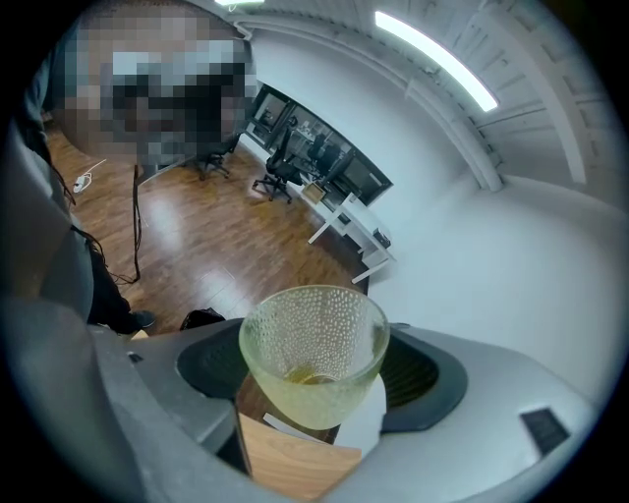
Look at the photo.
straight-line distance the point at (400, 315) to the point at (286, 207) (meters): 2.06
front-most of the point at (286, 207), the point at (400, 315): point at (400, 315)
depth to the point at (401, 303) (meters): 1.38
camera proximity the point at (408, 194) vs the point at (214, 268): point at (214, 268)
